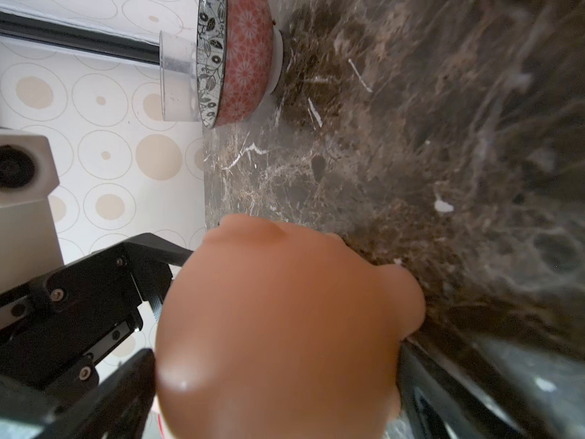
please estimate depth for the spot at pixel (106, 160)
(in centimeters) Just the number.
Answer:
54
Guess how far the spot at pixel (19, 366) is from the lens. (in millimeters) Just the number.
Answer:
113
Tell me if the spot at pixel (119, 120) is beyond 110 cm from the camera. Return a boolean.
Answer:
false
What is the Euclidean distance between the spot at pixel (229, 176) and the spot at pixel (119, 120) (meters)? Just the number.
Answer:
0.38
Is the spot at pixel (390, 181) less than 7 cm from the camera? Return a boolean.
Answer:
false
